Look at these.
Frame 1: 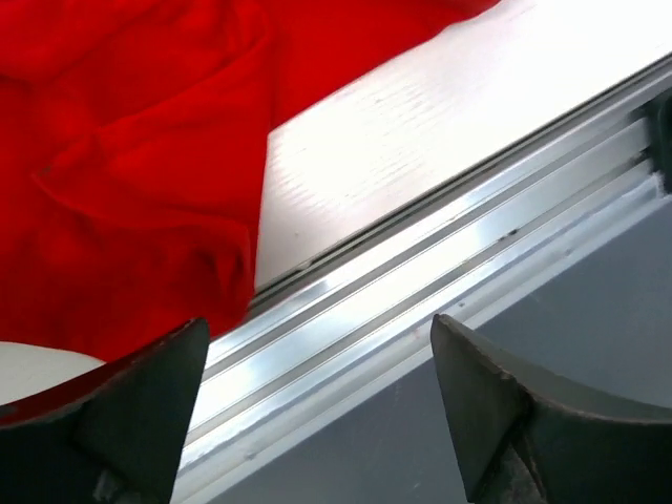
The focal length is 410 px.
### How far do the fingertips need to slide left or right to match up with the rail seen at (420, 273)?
5.5 centimeters right.

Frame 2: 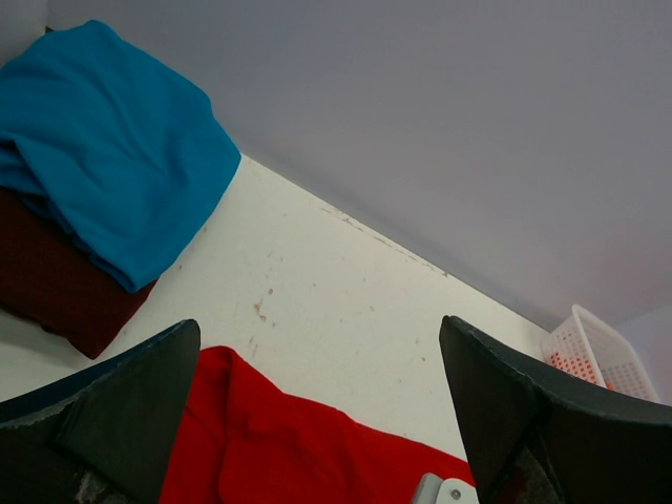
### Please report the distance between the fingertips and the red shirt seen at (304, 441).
28.2 centimeters.

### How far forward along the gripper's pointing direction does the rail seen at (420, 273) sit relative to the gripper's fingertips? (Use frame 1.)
7.3 centimeters.

